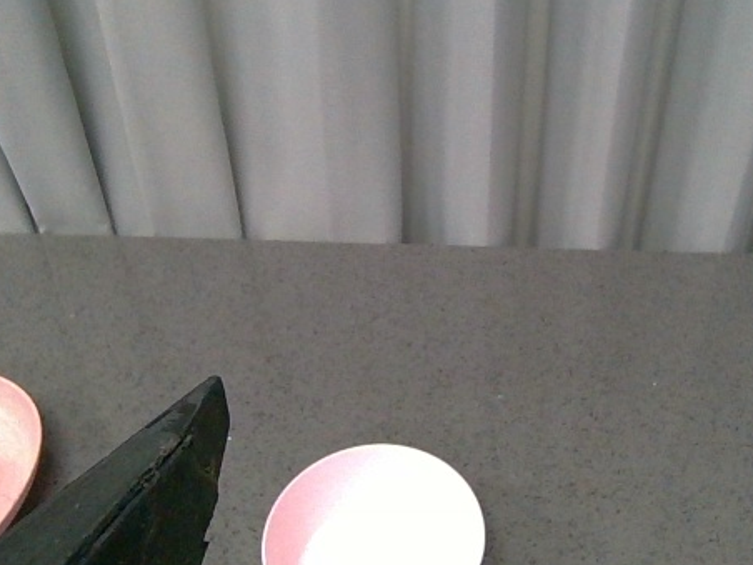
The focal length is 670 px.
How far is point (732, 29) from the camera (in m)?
0.613
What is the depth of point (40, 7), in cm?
60.0
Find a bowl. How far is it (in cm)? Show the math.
Location: (374, 539)
Endpoints: (262, 540), (485, 540)
Size in the image = 485 - 262 = 223 px
Physical size ≈ 12.6 cm
Depth = focal length × physical size / size in the image = 670 × 12.6 / 223 = 37.9 cm
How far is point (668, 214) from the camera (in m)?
0.726
